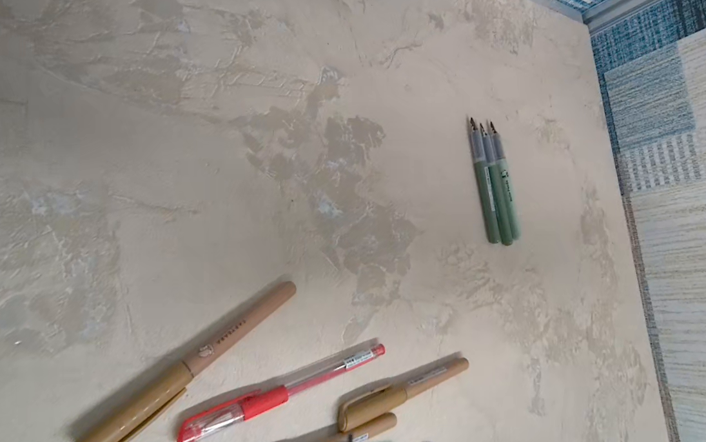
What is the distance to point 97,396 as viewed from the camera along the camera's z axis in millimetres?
235

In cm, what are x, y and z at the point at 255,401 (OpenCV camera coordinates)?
(-5.9, 10.3, 27.0)

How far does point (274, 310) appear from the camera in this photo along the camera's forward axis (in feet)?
0.954

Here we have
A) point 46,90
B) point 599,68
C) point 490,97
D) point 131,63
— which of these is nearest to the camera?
point 46,90

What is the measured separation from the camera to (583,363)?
0.507 metres

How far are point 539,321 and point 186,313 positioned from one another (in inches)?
14.66

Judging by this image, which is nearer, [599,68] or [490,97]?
[490,97]

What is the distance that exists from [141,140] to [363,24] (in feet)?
0.706

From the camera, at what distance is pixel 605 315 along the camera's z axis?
1.830 ft

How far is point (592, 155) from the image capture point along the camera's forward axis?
0.610 m

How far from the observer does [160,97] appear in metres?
0.277

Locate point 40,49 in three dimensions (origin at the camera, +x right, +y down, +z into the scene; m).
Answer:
(-0.166, -0.086, 0.247)

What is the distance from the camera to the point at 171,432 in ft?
0.824

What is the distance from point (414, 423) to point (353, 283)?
0.393 feet

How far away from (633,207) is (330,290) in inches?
23.93

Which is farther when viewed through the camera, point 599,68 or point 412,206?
point 599,68

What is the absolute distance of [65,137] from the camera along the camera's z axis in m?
0.246

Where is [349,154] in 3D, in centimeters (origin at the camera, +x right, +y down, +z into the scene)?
(-0.2, -5.1, 35.3)

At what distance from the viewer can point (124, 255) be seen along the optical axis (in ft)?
0.827

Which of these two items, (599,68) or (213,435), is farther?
(599,68)

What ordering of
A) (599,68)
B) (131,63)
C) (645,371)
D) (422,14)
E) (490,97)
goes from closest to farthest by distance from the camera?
(131,63), (422,14), (490,97), (645,371), (599,68)

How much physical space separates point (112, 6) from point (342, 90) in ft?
0.531

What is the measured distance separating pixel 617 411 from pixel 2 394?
623 millimetres
